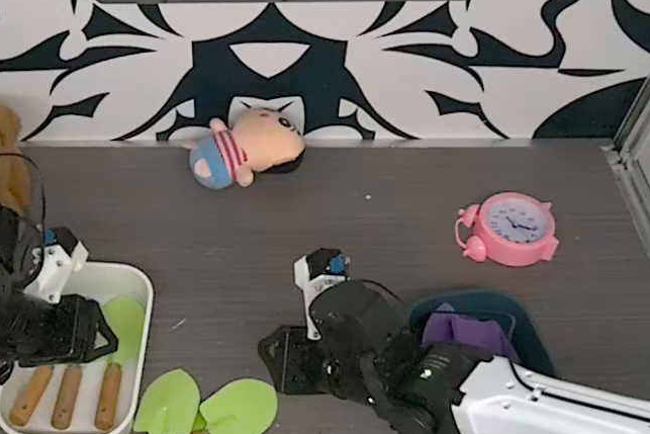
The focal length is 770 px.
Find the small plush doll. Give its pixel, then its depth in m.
(263, 140), 1.134 m
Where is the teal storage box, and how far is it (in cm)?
(531, 346), 95.8 cm
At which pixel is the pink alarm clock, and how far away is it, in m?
(508, 227), 1.097 m
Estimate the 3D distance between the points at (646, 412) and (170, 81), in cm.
83.8
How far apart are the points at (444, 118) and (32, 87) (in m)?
0.655
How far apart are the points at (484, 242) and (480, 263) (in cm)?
3.1
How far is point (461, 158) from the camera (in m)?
1.235
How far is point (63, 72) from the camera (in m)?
1.166
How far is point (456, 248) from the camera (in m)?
1.107
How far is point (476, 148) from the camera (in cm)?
123.7
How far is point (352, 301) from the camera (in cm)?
65.2
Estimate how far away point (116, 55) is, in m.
1.132
